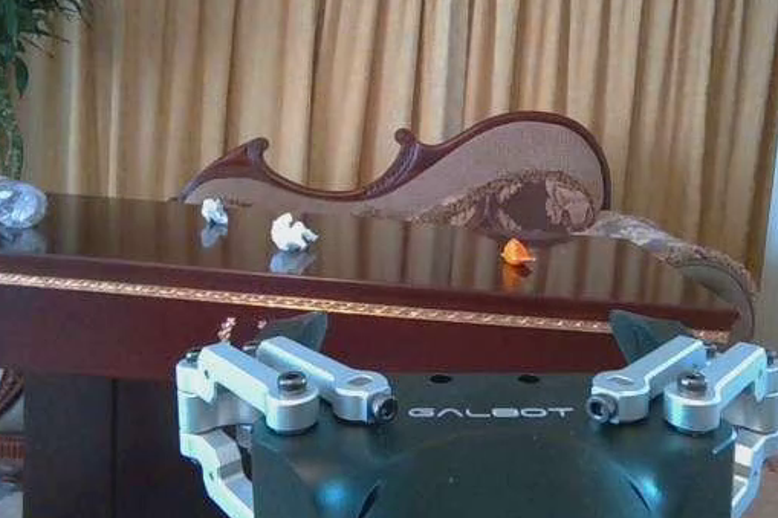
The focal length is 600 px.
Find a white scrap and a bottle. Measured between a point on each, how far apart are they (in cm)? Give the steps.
White scrap: at (289, 234), depth ~ 82.7 cm
Bottle: at (5, 199), depth ~ 83.1 cm
Gap across the image ~ 40.4 cm
Depth gap = 83.1 - 82.7 = 0.4 cm
Straight-line distance = sqrt(gap across the image**2 + depth gap**2) = sqrt(40.4**2 + 0.4**2) = 40.4 cm
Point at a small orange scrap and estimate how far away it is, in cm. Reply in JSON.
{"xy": [517, 255], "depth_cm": 84.3}
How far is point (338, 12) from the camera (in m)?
2.833
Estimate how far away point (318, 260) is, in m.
0.791
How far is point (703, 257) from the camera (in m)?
1.475
